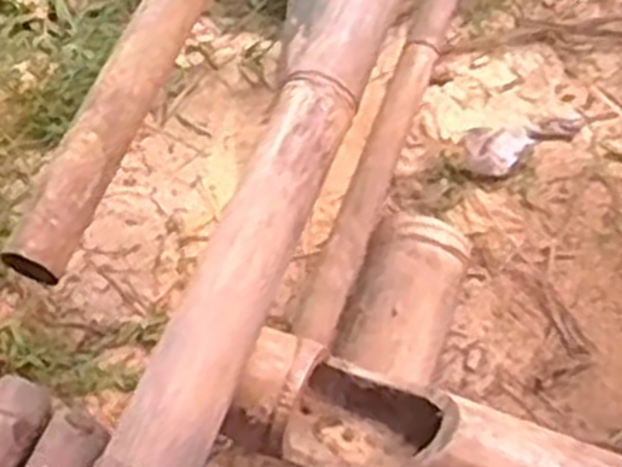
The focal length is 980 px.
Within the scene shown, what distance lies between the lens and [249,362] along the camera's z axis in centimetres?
72.1

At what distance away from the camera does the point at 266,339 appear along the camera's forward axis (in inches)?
29.41

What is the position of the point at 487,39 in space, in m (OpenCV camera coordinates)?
(0.202, -0.224, 1.129)

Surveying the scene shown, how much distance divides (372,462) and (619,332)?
29.4cm

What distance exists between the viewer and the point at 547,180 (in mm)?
1011

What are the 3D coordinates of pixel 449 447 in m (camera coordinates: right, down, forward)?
(0.096, 0.149, 0.708)

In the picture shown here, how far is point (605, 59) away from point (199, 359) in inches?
25.82

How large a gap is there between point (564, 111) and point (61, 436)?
0.612 m

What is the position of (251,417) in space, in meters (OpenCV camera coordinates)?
(-0.044, 0.131, 0.711)

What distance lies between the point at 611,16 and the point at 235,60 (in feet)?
1.425

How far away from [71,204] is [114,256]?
163 mm

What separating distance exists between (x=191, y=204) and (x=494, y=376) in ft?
1.153

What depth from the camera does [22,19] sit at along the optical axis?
119.3 centimetres

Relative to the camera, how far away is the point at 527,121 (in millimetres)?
1057

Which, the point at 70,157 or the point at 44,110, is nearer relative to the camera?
the point at 70,157

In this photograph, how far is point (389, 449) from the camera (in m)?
0.773

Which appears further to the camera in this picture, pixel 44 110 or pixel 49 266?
pixel 44 110

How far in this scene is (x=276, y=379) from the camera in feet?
2.364

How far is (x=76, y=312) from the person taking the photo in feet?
3.170

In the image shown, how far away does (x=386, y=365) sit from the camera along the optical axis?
0.821 meters
